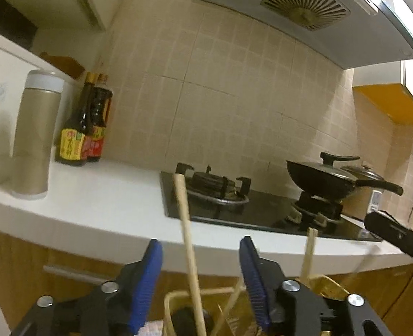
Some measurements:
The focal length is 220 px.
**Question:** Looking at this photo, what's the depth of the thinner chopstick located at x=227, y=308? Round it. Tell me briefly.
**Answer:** The depth is 6 inches.

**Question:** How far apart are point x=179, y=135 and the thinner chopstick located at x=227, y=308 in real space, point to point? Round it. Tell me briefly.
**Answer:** Approximately 30 inches.

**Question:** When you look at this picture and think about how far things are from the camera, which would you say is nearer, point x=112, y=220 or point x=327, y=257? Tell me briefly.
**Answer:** point x=112, y=220

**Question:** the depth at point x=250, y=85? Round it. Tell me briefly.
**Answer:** Somewhere near 35 inches.

